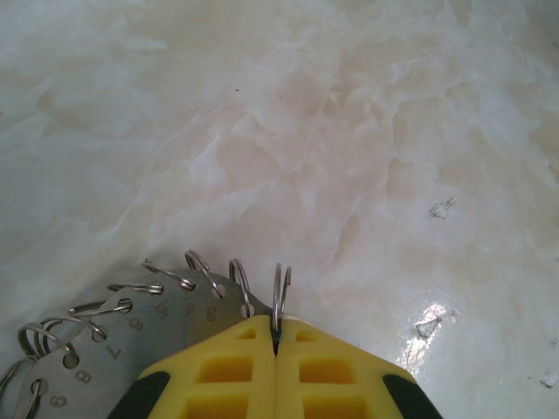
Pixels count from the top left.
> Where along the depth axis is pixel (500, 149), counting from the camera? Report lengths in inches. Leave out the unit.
6.7
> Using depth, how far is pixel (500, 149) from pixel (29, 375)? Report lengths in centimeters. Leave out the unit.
21.3
